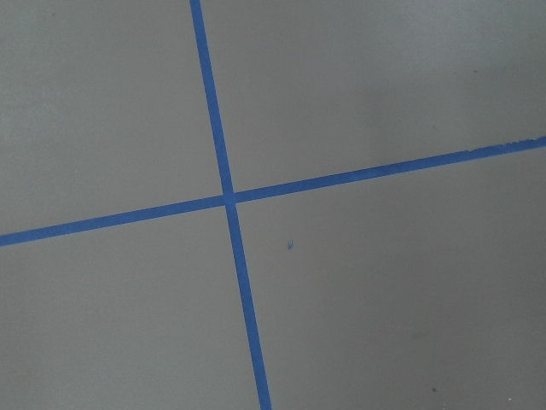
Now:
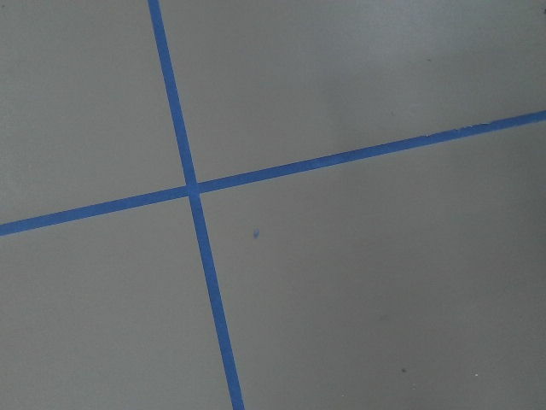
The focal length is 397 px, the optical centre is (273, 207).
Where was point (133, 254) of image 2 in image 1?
[170, 260]
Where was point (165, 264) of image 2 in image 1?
[201, 271]
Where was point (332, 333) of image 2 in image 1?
[362, 348]
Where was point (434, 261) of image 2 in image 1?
[471, 280]
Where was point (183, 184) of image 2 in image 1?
[220, 193]
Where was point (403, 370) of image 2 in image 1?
[434, 389]
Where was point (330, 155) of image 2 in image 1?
[368, 168]
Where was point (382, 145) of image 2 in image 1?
[422, 159]
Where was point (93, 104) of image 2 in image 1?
[136, 112]
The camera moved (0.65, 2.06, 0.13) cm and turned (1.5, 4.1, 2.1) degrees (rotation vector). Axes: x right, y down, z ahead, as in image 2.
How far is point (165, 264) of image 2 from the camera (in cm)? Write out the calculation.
Same point in image 1: (201, 271)
Lens distortion: small
With the camera's turn undone = (201, 271) rotated by (-1.5, -4.1, -2.1) degrees = (173, 286)
Parallax in y = 286 - 264 = 22 px
Pixels from centre = 286 - 207 = 79 px
Depth = (focal length * move down - pixels from centre * move ahead) / parallax = (397 * 2.06 - 79 * 0.13) / 22 = (817.82 - 10.27) / 22 = 807.55 / 22 = 36.7 cm
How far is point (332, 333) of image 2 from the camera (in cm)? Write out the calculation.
Same point in image 1: (362, 348)
Lens distortion: small
With the camera's turn undone = (362, 348) rotated by (-1.5, -4.1, -2.1) degrees = (339, 355)
Parallax in y = 355 - 333 = 22 px
Pixels from centre = 355 - 207 = 148 px
Depth = (focal length * move down - pixels from centre * move ahead) / parallax = (397 * 2.06 - 148 * 0.13) / 22 = (817.82 - 19.24) / 22 = 798.58 / 22 = 36.3 cm
